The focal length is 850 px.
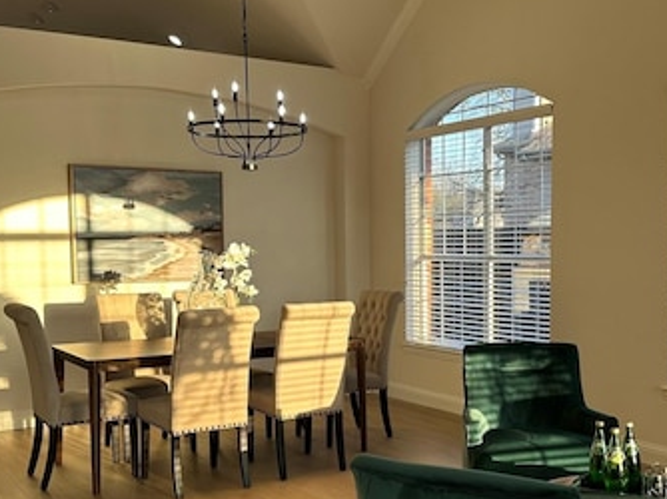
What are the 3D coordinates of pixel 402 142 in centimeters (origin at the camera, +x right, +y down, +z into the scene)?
(64, -98, 794)

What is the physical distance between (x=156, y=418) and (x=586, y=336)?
2961mm

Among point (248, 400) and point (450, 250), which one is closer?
point (248, 400)

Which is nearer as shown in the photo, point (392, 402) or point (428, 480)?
point (428, 480)

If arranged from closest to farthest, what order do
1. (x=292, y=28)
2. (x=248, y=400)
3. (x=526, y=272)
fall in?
1. (x=248, y=400)
2. (x=526, y=272)
3. (x=292, y=28)

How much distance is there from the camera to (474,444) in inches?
166

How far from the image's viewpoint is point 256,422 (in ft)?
23.2

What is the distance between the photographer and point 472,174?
7.17 metres

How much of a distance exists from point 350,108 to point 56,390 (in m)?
4.21

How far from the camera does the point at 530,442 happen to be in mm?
4082

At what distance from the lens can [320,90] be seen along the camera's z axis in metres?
8.12

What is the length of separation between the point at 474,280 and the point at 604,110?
1981mm

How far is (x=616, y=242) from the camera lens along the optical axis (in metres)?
5.62

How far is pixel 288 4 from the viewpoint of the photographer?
24.7ft

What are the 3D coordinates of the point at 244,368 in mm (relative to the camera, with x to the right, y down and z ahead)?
(-520, 702, 5016)

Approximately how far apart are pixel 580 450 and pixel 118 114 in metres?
4.92

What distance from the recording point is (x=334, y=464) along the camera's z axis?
5587 millimetres

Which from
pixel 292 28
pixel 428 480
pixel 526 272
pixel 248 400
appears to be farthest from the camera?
pixel 292 28

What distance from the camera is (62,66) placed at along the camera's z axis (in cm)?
686

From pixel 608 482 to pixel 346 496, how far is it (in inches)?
78.6

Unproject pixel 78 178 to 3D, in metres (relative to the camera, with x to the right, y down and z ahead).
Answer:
(-2.07, -0.57, 7.17)

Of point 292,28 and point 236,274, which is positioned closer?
point 236,274

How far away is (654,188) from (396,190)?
3064mm
